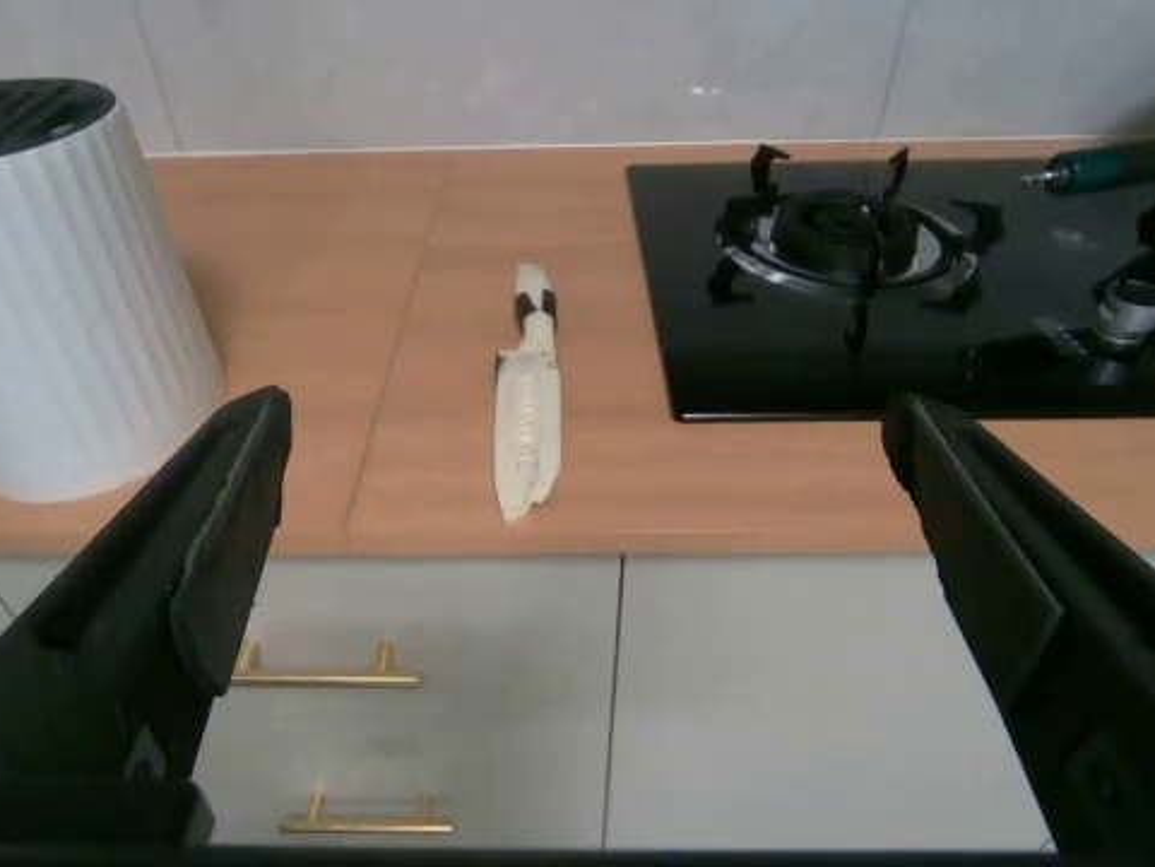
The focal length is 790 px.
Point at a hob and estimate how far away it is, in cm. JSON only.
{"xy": [925, 287], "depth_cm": 65.3}
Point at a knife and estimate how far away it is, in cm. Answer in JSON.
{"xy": [528, 422], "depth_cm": 50.6}
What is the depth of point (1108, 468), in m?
0.497
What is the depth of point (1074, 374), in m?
0.565
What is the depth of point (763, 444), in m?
0.510
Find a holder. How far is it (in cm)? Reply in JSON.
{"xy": [10, 287], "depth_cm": 38.6}
